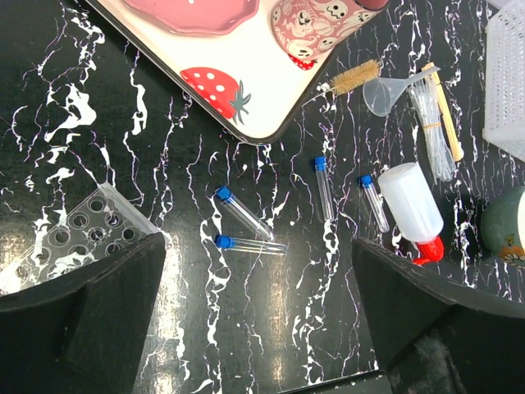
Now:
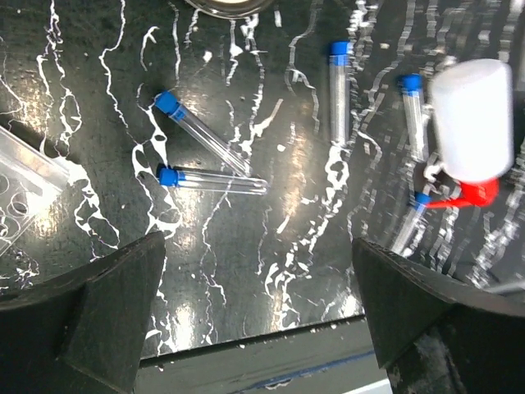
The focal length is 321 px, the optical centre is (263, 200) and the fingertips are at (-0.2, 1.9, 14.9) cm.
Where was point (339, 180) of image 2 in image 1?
[333, 247]
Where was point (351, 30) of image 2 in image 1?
[323, 151]
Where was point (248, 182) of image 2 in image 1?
[274, 246]
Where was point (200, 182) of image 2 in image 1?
[243, 244]
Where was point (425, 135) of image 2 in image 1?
[383, 213]
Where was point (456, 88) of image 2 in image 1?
[394, 179]
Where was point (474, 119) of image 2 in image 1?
[410, 196]
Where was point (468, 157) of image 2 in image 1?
[415, 222]
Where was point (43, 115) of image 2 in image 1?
[152, 201]
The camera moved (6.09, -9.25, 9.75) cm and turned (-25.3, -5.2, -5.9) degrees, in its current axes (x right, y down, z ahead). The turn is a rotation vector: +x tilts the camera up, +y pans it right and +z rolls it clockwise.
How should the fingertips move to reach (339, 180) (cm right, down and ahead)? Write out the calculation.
Same point in image 1: (333, 247)
Lens distortion: small
Corrected for the turn = (333, 247) rotated by (25.3, 5.2, 5.9) degrees = (369, 111)
Disparity in y = 111 - 180 = -69 px
Pixels from centre = 111 - 200 = -89 px
Depth = (focal length * move down - pixels from centre * move ahead) / disparity = (321 * (-9.25) - (-89) * 9.75) / (-69) = (-2969.25 - (-867.75)) / (-69) = -2101.5 / (-69) = 30.5 cm
Right of the camera = (x - centre x) * depth / focal length = (339 - 263) * 30.5 / 321 = 7.2 cm
Down from the camera = (y - centre y) * depth / focal length = (180 - 200) * 30.5 / 321 = -1.9 cm
From the fingertips = (right, down, depth) - fingertips = (7.2, -1.9, 30.5) - (-0.2, 1.9, 14.9) = (7.4, -3.8, 15.6) cm
Is that point where the fingertips would close? no
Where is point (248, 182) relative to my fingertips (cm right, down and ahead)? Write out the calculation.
Same point in image 1: (274, 246)
Lens distortion: small
Corrected for the turn = (274, 246) rotated by (25.3, 5.2, 5.9) degrees = (307, 103)
Disparity in y = 103 - 182 = -79 px
Pixels from centre = 103 - 200 = -97 px
Depth = (focal length * move down - pixels from centre * move ahead) / disparity = (321 * (-9.25) - (-97) * 9.75) / (-79) = (-2969.25 - (-945.75)) / (-79) = -2023.5 / (-79) = 25.6 cm
Right of the camera = (x - centre x) * depth / focal length = (248 - 263) * 25.6 / 321 = -1.2 cm
Down from the camera = (y - centre y) * depth / focal length = (182 - 200) * 25.6 / 321 = -1.4 cm
From the fingertips = (right, down, depth) - fingertips = (-1.2, -1.4, 25.6) - (-0.2, 1.9, 14.9) = (-1.0, -3.3, 10.7) cm
Is that point where the fingertips would close? no
